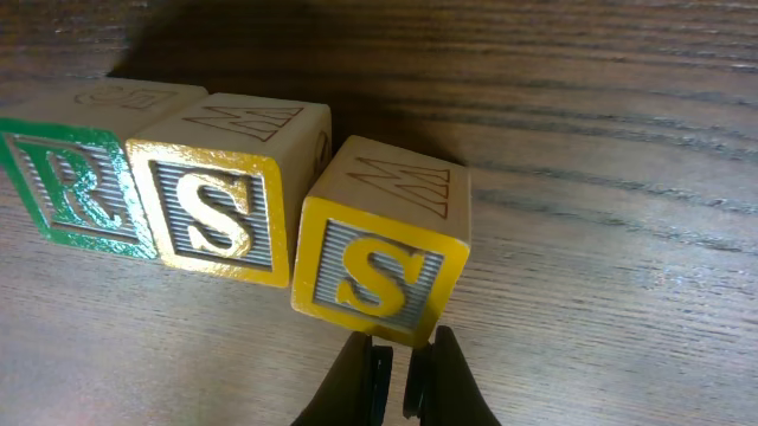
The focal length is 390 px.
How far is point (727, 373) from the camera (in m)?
0.11
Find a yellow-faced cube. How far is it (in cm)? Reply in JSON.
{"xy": [385, 223], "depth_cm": 6.9}
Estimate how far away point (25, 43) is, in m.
0.10
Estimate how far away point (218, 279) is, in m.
0.13
